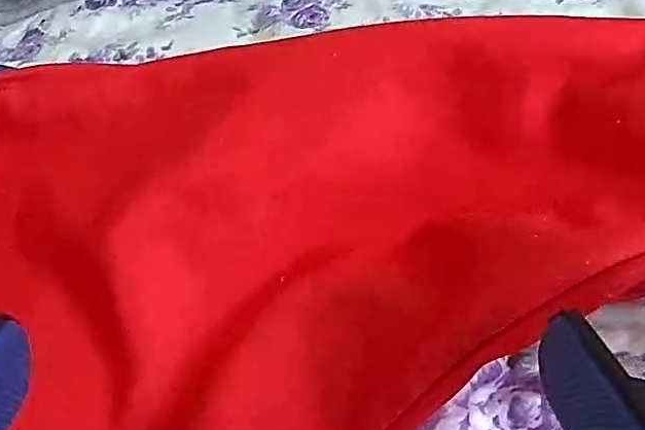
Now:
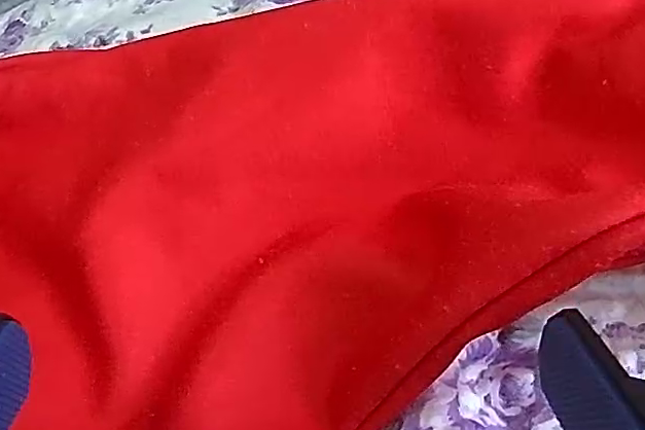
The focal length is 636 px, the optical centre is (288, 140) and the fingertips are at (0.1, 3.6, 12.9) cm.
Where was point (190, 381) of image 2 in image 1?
[208, 393]
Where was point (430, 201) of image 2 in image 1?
[446, 229]
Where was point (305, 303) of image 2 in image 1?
[322, 323]
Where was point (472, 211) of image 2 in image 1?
[486, 240]
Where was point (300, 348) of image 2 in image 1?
[317, 365]
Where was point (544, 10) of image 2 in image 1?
[562, 50]
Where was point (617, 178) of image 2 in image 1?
[627, 214]
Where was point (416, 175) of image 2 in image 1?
[432, 203]
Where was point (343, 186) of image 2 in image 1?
[361, 211]
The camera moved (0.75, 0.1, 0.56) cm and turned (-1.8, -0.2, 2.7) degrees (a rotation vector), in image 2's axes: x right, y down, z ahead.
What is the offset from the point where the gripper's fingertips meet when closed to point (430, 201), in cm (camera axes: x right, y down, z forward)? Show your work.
Same point in image 1: (446, 229)
Lens distortion: too large to triangulate
Depth ≈ 15.8 cm
Right of the camera = (x - centre x) * depth / focal length = (430 - 288) * 15.8 / 636 = 3.5 cm
Down from the camera = (y - centre y) * depth / focal length = (201 - 140) * 15.8 / 636 = 1.5 cm
Offset = (right, down, depth) - fingertips = (3.5, 1.5, 15.8) - (0.1, 3.6, 12.9) = (3.4, -2.1, 2.9) cm
Would closing now pinch that exact spot? no
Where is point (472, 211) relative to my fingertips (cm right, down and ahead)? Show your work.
Same point in image 1: (486, 240)
Lens distortion: too large to triangulate
Depth ≈ 13.8 cm
Right of the camera = (x - centre x) * depth / focal length = (472 - 288) * 13.8 / 636 = 4.0 cm
Down from the camera = (y - centre y) * depth / focal length = (211 - 140) * 13.8 / 636 = 1.5 cm
Offset = (right, down, depth) - fingertips = (4.0, 1.5, 13.8) - (0.1, 3.6, 12.9) = (3.9, -2.1, 0.9) cm
Would closing now pinch that exact spot? maybe
